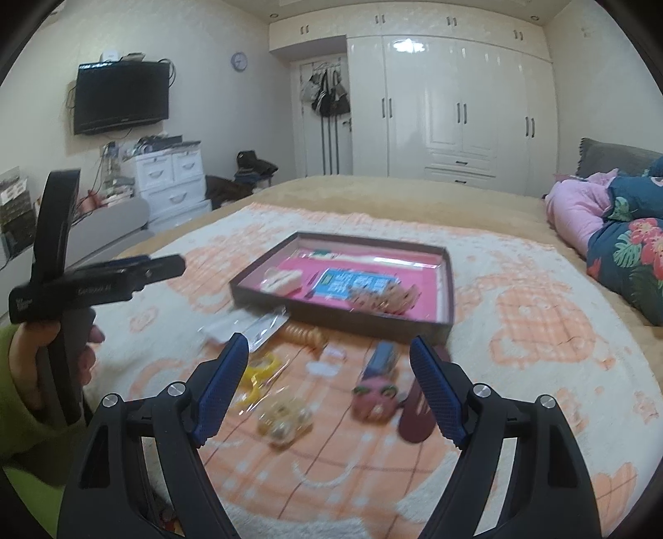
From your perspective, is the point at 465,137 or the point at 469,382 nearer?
the point at 469,382

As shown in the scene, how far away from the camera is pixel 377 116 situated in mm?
2297

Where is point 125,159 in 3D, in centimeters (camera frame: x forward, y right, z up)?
(113.7, -133.0, 74.4)

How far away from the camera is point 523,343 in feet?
0.81

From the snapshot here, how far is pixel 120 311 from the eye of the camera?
1.071 feet

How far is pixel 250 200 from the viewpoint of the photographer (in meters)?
1.06

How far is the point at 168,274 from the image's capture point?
0.17 meters

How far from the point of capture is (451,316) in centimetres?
26.7

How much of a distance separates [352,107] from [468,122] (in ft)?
4.08

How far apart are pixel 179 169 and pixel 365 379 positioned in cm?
171.9

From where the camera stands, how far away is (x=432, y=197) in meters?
1.06

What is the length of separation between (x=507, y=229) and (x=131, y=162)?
6.114ft

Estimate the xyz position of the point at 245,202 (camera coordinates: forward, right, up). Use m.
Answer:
(1.046, -0.368, 0.308)

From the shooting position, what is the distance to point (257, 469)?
14.6 cm

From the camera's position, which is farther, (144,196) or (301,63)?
(301,63)

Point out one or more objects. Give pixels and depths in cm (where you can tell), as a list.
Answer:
- shallow dark box [446, 290]
- pink clip [375, 400]: 18.7 cm
- orange spiral tie [302, 333]

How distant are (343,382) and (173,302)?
29.8 centimetres

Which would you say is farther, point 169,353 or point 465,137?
point 465,137
